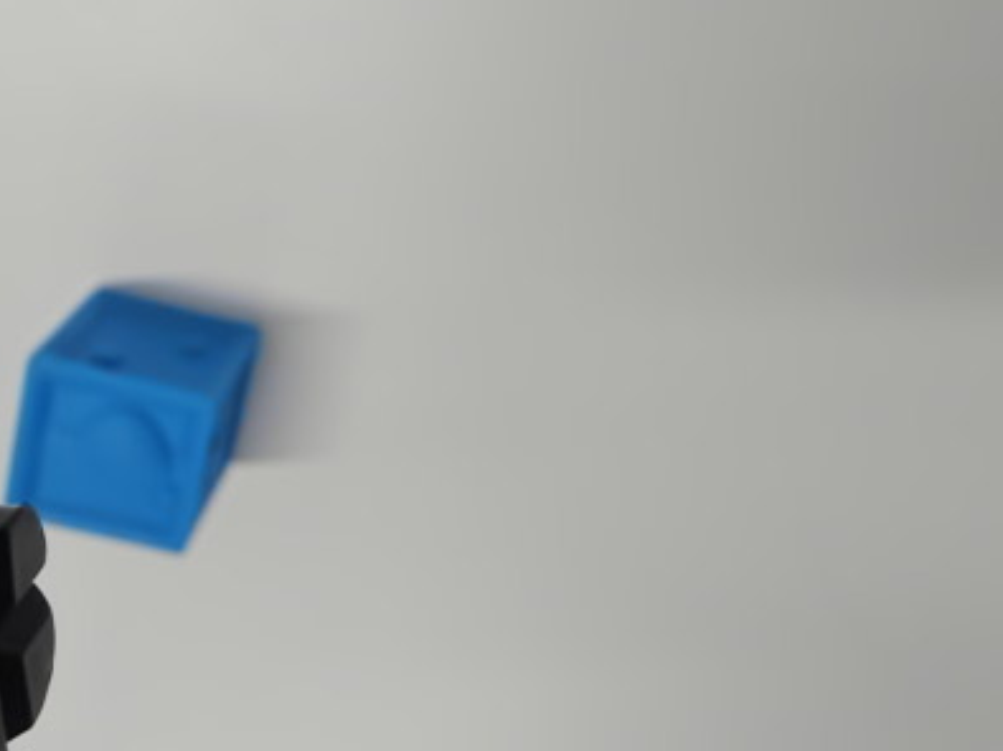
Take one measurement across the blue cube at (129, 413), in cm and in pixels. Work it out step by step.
Actual span ≈ 7.2 cm
Edge pixels: (100, 530), (158, 302)
Span in the image = √((158 − 100)² + (530 − 302)²) = 235 px
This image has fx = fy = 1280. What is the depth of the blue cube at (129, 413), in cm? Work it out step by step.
Distance = focal length × actual span / span in the image = 1280 × 7.2 / 235 = 39.2 cm
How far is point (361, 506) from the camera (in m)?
0.442
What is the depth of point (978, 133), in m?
0.400
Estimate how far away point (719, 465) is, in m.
0.437
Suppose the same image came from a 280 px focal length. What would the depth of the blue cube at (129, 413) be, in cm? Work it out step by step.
Distance = focal length × actual span / span in the image = 280 × 7.2 / 235 = 8.6 cm
